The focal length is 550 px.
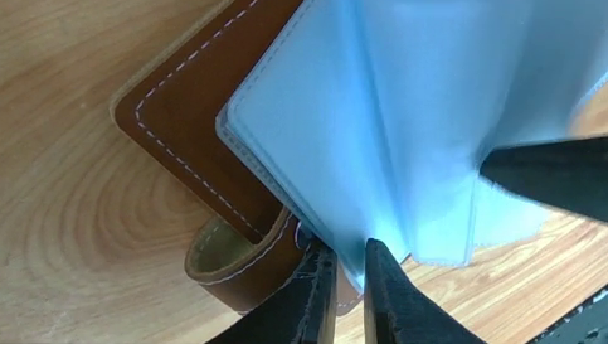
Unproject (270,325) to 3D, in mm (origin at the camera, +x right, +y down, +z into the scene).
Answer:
(-5, 24, 87)

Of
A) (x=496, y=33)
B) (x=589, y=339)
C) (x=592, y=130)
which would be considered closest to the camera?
(x=496, y=33)

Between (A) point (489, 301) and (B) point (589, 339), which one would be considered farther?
(B) point (589, 339)

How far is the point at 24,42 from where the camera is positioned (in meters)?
0.093

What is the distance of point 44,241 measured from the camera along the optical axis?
111mm

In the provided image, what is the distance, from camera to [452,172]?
5.53 inches

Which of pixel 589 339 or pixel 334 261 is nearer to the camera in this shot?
pixel 334 261

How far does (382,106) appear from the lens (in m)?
0.124

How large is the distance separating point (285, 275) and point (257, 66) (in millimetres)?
49

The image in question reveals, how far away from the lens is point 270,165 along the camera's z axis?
107mm

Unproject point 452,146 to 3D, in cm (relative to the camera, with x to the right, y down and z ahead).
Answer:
(3.8, -0.6, 13.5)

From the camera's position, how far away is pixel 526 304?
0.246 meters

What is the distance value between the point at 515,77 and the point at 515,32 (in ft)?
0.039

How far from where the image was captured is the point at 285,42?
103 mm

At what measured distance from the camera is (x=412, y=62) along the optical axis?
120 mm

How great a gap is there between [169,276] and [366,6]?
0.076 m

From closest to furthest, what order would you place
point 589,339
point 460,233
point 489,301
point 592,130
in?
point 460,233, point 592,130, point 489,301, point 589,339

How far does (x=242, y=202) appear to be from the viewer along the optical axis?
0.399 ft

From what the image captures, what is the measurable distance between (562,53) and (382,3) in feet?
0.189

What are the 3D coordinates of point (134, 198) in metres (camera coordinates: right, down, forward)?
(-0.035, 0.006, 0.117)

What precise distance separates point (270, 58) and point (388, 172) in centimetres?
4.8

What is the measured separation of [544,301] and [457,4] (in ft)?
0.627

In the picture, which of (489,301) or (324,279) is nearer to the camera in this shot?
(324,279)
